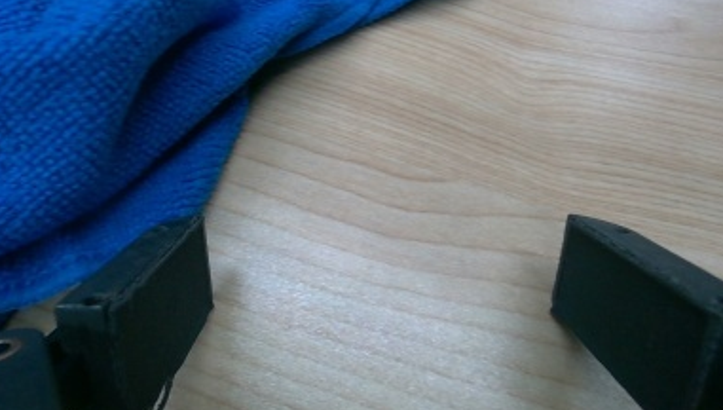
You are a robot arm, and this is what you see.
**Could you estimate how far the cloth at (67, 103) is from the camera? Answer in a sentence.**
From the lens, the cloth at (67, 103) is about 79 mm away.

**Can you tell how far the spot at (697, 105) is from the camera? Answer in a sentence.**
The camera sees the spot at (697, 105) at a depth of 134 mm.

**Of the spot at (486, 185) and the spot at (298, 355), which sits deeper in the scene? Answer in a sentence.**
Checking the spot at (486, 185) against the spot at (298, 355), the farther from the camera turns out to be the spot at (486, 185).

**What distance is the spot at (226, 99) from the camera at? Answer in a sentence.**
The camera is separated from the spot at (226, 99) by 120 mm.

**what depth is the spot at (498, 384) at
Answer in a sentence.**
The distance between the camera and the spot at (498, 384) comes out to 92 mm.

